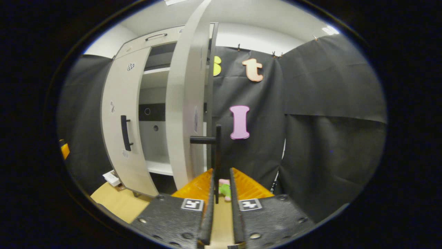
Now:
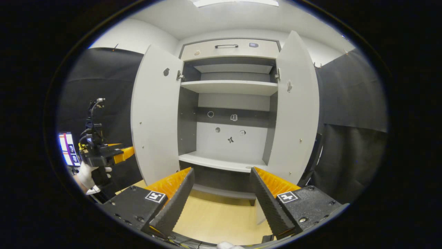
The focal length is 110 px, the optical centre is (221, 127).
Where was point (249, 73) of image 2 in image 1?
hidden
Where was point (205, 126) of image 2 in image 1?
[144, 124]
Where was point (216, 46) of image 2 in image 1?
[146, 38]
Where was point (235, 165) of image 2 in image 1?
[171, 167]
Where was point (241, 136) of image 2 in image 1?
hidden
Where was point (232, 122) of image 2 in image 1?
hidden
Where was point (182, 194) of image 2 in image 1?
on the gripper
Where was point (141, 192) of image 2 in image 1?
on the gripper
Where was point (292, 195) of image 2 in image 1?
on the gripper
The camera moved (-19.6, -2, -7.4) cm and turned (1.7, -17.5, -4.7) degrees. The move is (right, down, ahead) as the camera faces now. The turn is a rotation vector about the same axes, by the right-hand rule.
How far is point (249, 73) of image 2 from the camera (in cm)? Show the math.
In image 1: hidden, so can't triangulate
Depth by eye: about 68.4 cm
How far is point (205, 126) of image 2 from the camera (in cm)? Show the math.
In image 1: (144, 124)
Lens distortion: too large to triangulate
Depth by eye: about 82.0 cm
